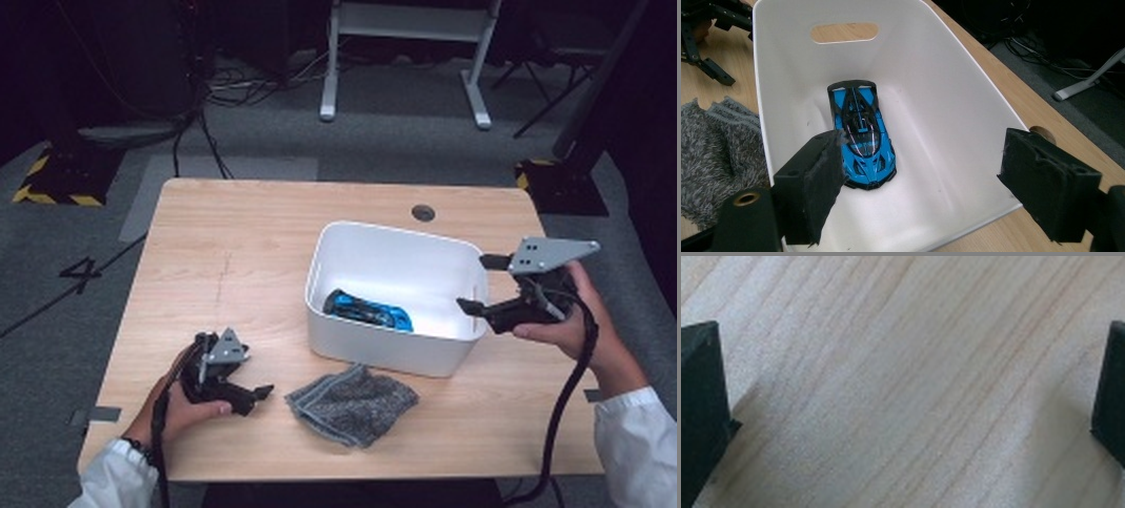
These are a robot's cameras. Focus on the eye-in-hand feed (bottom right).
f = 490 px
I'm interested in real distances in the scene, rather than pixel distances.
Distance (point column 757, row 462, point column 769, row 344): 2.7 cm
closer: point column 713, row 353 or point column 996, row 326: Point column 713, row 353
real distance point column 974, row 371 to point column 1097, row 482: 3.4 cm
depth of point column 1097, row 482: 10.1 cm
real distance point column 996, row 326 to point column 976, row 371: 1.3 cm
